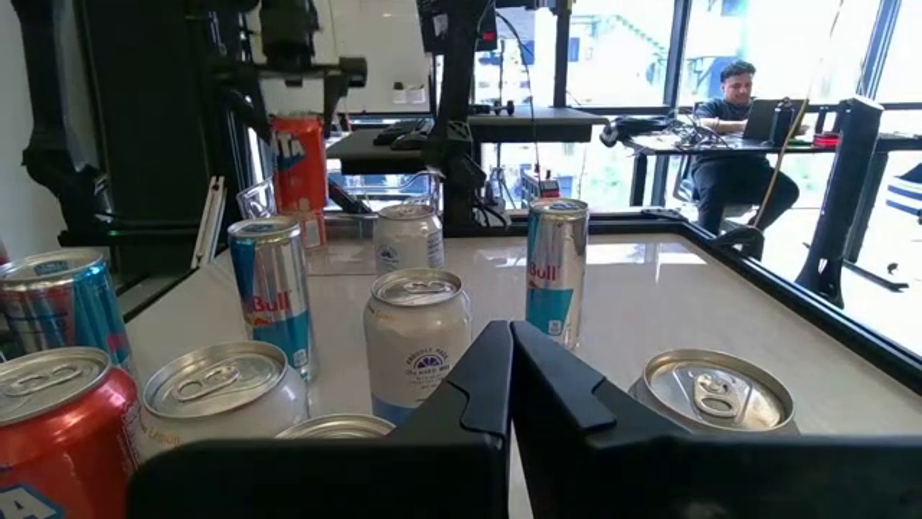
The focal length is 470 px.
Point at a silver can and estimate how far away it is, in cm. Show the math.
Location: (558, 215)
Edge pixels: (527, 271), (583, 274)
Apparent size = sqrt((583 - 527)^2 + (274 - 271)^2) = 56 px
Physical size: about 4.9 cm
Distance from the camera = focal length * physical size / apparent size = 470 * 4.9 / 56 = 41.1 cm
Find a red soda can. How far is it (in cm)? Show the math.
Location: (298, 144)
Edge pixels: (274, 182), (326, 179)
Apparent size = sqrt((326 - 274)^2 + (182 - 179)^2) = 52 px
Physical size: about 6.4 cm
Distance from the camera = focal length * physical size / apparent size = 470 * 6.4 / 52 = 57.8 cm
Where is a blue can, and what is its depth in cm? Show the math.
Location: (267, 251)
Edge pixels: (241, 304), (308, 296)
Apparent size = sqrt((308 - 241)^2 + (304 - 296)^2) = 67 px
Physical size: about 4.8 cm
Distance from the camera = focal length * physical size / apparent size = 470 * 4.8 / 67 = 33.7 cm
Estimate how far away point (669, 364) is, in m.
0.20
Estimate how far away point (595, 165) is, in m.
2.83
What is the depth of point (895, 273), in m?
2.74
